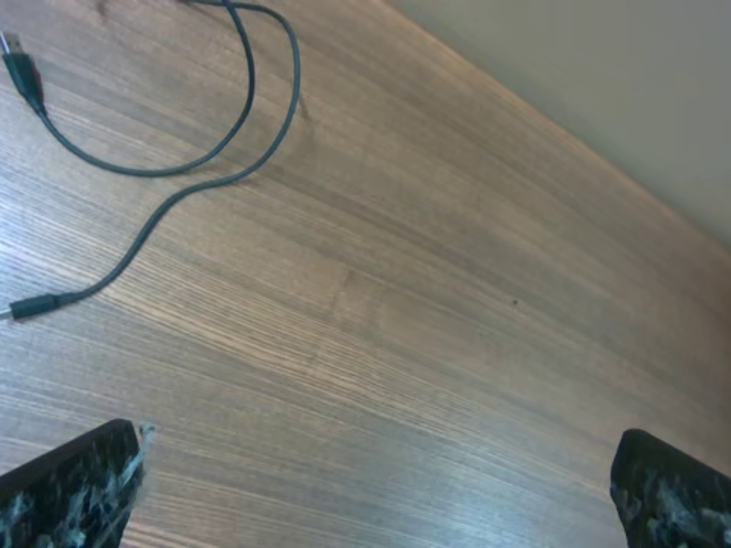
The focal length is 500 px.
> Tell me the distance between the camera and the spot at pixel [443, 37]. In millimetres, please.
about 517 mm
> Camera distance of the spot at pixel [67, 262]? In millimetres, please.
about 329 mm
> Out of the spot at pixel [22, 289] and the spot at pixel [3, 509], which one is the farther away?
the spot at pixel [22, 289]
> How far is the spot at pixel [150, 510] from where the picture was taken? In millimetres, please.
about 317 mm
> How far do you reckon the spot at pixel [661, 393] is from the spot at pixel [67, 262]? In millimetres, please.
about 587 mm
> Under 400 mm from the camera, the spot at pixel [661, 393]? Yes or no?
no
